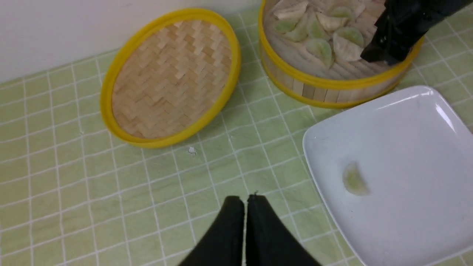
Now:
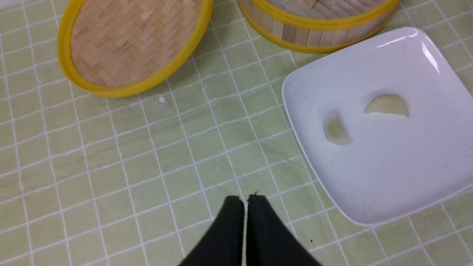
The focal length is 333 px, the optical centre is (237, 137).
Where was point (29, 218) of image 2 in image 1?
[67, 258]
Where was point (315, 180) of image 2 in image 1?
[335, 229]
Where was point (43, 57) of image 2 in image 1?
[87, 110]
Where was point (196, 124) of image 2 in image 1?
[222, 172]
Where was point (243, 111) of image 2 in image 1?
[266, 161]
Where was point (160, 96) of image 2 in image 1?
[190, 146]
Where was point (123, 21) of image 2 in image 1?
[159, 79]
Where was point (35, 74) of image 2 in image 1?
[80, 125]
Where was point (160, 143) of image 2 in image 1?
[189, 189]
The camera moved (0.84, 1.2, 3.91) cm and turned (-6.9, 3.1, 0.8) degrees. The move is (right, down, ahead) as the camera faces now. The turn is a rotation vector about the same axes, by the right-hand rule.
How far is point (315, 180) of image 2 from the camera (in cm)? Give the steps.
Same point in image 1: (335, 229)
Lens distortion: small
Without the rotation = (335, 229) rotated by (6.9, -3.1, -0.8) degrees = (314, 185)
Shift in y = 185 - 180 = 5 px, too small to triangulate
Estimated depth ≈ 44.6 cm
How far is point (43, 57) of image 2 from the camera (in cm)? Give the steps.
Same point in image 1: (87, 110)
Lens distortion: small
Without the rotation = (87, 110) rotated by (6.9, -3.1, -0.8) degrees = (61, 70)
Shift in x = 61 - 43 = 18 px
Pixels from centre = 61 - 237 = -176 px
Depth = (focal length * move right - pixels from centre * move ahead) / shift = (333 * 0.84 - (-176) * 3.91) / 18 = (279.72 - (-688.16)) / 18 = 967.88 / 18 = 53.8 cm
